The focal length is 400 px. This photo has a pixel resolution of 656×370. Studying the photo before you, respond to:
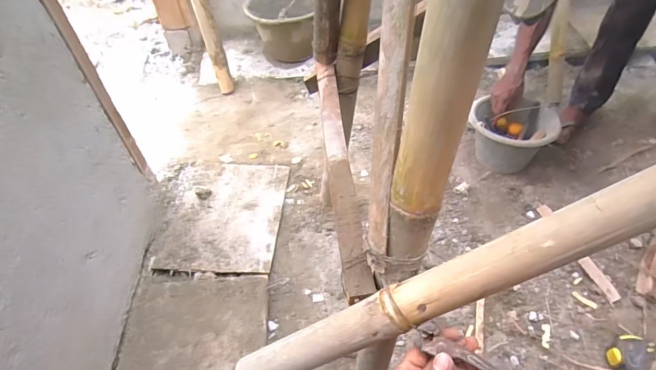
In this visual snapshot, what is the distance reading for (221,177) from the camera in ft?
4.089

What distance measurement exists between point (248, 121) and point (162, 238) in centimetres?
55.8

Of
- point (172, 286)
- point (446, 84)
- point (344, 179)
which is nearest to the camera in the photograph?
point (446, 84)

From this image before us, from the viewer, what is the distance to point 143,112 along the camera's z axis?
1444mm

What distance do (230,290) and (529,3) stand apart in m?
0.939

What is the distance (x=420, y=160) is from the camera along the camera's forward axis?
377 millimetres

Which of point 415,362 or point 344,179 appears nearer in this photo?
point 415,362

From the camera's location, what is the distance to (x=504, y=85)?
1160mm

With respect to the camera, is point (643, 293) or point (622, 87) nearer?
point (643, 293)

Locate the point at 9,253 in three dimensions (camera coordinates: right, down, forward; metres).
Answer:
(-0.479, 0.103, 0.616)

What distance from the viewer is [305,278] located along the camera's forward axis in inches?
39.65

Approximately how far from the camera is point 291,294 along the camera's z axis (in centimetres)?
97.7

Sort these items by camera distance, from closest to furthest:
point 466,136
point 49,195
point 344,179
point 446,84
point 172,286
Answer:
point 446,84 < point 344,179 < point 49,195 < point 172,286 < point 466,136

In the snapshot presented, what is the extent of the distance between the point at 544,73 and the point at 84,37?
2.034m

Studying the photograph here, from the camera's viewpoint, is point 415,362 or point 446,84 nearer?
point 446,84

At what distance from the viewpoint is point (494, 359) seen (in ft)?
2.812

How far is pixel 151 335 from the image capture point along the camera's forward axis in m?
0.891

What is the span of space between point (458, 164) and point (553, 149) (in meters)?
0.311

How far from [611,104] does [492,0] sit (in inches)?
57.78

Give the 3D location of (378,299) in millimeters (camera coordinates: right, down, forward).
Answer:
(61, 139, 477)

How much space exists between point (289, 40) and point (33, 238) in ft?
3.800

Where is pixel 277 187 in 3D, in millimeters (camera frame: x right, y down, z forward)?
(-151, 7, 1216)

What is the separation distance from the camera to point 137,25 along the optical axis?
6.563 ft
